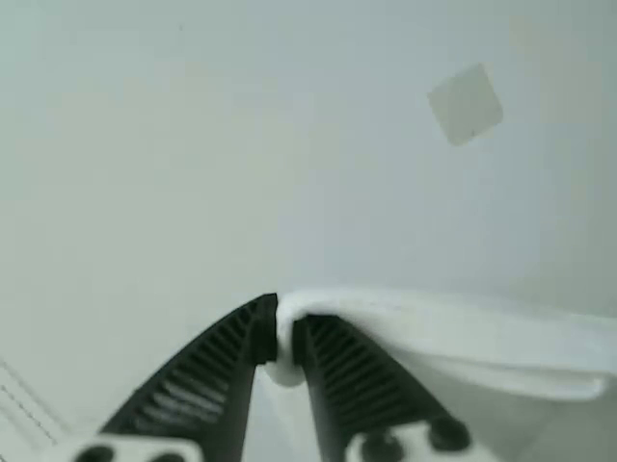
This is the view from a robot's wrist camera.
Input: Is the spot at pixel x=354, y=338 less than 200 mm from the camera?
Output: yes
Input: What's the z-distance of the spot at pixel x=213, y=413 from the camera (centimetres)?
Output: 8.6
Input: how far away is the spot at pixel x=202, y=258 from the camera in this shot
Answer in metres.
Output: 0.452
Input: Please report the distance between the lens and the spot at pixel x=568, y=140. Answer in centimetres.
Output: 43.3
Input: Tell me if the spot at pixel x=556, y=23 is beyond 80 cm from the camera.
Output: no
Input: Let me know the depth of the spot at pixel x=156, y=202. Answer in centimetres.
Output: 44.0
